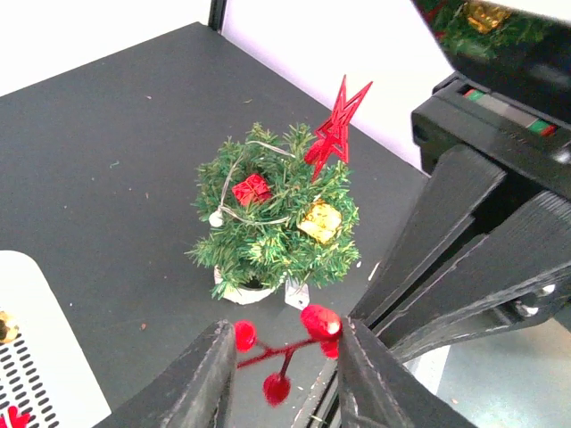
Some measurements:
In a depth visualization where nearer surfaces are drawn brighter, which would appear darker, the red star topper at (337, 125) or the berries at (321, 323)? the red star topper
For a time-of-flight sensor at the lens, would the red star topper at (337, 125) or the berries at (321, 323) return its echo earlier? Answer the red star topper at (337, 125) or the berries at (321, 323). the berries
